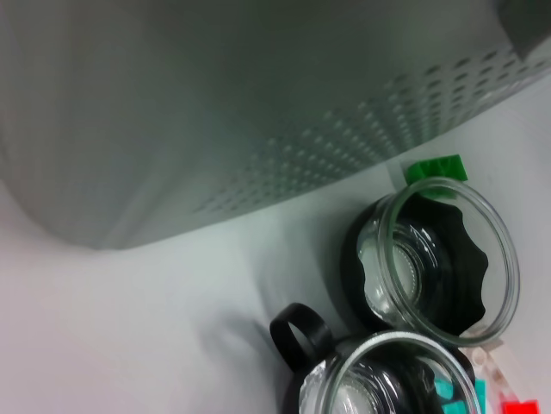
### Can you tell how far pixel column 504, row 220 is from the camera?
Roughly 31.8 centimeters.

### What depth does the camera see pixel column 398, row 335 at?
Roughly 20.8 centimeters.

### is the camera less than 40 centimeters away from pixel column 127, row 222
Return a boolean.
True

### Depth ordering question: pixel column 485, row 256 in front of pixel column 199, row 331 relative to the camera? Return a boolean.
False

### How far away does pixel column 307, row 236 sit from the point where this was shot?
Roughly 25.9 centimeters.

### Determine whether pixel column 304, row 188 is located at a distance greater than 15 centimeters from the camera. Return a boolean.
True

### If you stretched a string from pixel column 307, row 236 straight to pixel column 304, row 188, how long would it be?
Roughly 3.5 centimeters.

